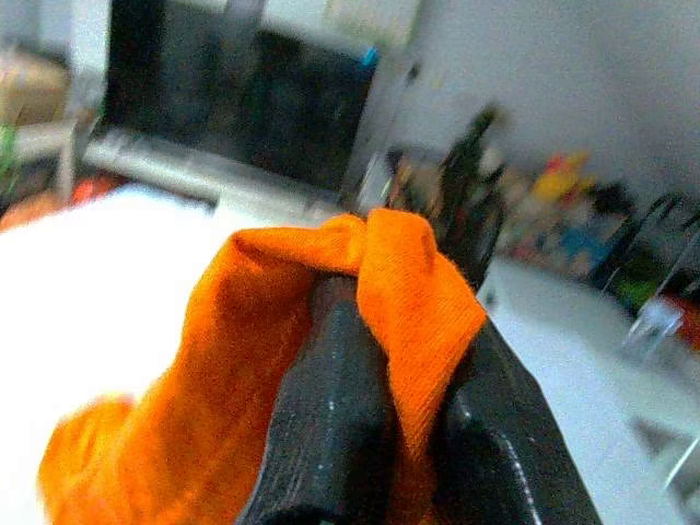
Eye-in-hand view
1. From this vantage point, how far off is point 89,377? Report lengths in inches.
The camera is 14.2 in from point 89,377.
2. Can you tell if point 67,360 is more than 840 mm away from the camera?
No
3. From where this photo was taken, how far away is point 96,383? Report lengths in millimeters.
The camera is 357 mm from point 96,383.
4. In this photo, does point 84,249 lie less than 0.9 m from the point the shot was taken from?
Yes
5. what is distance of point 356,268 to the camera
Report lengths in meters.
Roughly 0.079 m from the viewpoint.
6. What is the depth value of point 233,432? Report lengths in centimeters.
Roughly 10.3 cm from the viewpoint.
